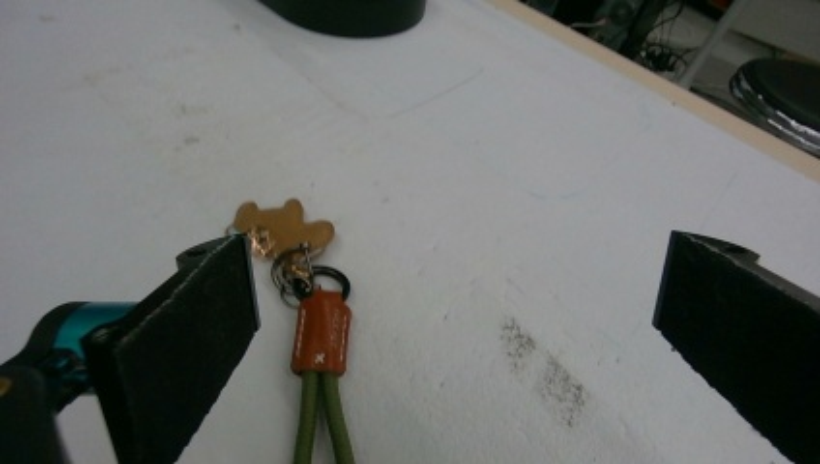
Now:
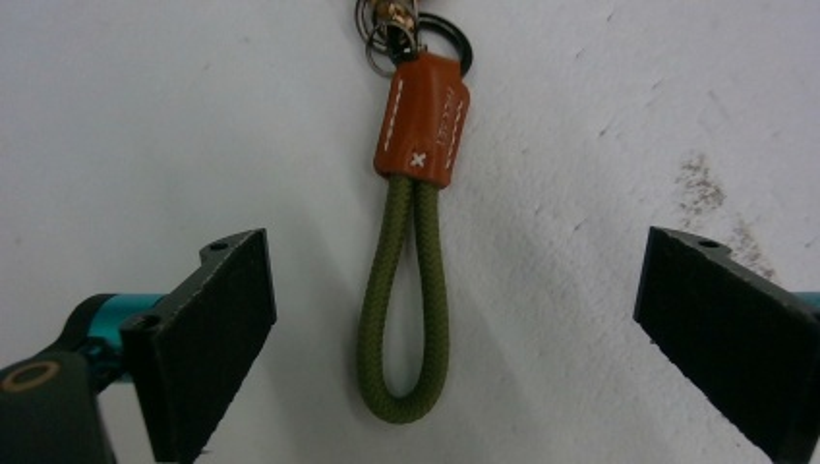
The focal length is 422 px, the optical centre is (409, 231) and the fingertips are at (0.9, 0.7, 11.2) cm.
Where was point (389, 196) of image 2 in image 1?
[303, 387]
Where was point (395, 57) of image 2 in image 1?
[299, 296]
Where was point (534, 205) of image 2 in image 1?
[409, 375]
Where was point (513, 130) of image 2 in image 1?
[385, 327]
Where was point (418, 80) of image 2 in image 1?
[315, 307]
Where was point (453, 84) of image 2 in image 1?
[338, 306]
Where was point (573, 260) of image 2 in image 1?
[443, 408]
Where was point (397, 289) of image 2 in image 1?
[316, 458]
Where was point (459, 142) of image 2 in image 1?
[347, 342]
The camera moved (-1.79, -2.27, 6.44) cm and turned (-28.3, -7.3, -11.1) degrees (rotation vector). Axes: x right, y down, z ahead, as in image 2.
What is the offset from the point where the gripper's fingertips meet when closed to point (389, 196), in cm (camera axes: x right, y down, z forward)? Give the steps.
Match in image 1: (303, 387)
Lens distortion: small
Without the rotation = (303, 387) rotated by (28.3, 7.3, 11.1) degrees = (356, 155)
Parallax in y = 155 - 196 = -41 px
Pixels from centre = 155 - 231 = -76 px
Depth = (focal length * move down - pixels from centre * move ahead) / parallax = (422 * (-2.27) - (-76) * 6.44) / (-41) = (-957.94 - (-489.44)) / (-41) = -468.5 / (-41) = 11.4 cm
Right of the camera = (x - centre x) * depth / focal length = (389 - 409) * 11.4 / 422 = -0.5 cm
Down from the camera = (y - centre y) * depth / focal length = (196 - 231) * 11.4 / 422 = -0.9 cm
Offset = (right, down, depth) - fingertips = (-0.5, -0.9, 11.4) - (0.9, 0.7, 11.2) = (-1.4, -1.6, 0.2) cm
Between the fingers? maybe
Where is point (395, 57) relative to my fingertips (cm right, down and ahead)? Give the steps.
Match in image 1: (299, 296)
Lens distortion: small
Without the rotation = (299, 296) rotated by (28.3, 7.3, 11.1) degrees = (361, 65)
Parallax in x = 361 - 395 = -34 px
Pixels from centre = 361 - 409 = -48 px
Depth = (focal length * move right - pixels from centre * move ahead) / parallax = (422 * (-1.79) - (-48) * 6.44) / (-34) = (-755.38 - (-309.12)) / (-34) = -446.26 / (-34) = 13.1 cm
Right of the camera = (x - centre x) * depth / focal length = (395 - 409) * 13.1 / 422 = -0.4 cm
Down from the camera = (y - centre y) * depth / focal length = (57 - 231) * 13.1 / 422 = -5.4 cm
Offset = (right, down, depth) - fingertips = (-0.4, -5.4, 13.1) - (0.9, 0.7, 11.2) = (-1.3, -6.1, 1.9) cm
Between the fingers? no
